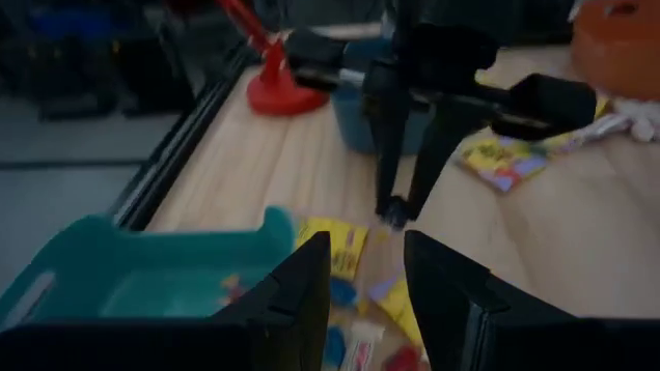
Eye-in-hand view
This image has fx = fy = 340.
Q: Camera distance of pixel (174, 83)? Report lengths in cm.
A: 220.6 centimetres
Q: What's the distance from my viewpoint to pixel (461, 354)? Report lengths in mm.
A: 67 millimetres
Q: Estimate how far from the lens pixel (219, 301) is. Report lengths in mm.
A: 294 millimetres
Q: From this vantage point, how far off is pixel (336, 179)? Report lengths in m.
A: 0.404 metres
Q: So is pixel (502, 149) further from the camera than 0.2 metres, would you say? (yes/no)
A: yes
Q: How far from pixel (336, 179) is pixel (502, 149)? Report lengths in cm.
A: 20.1 centimetres
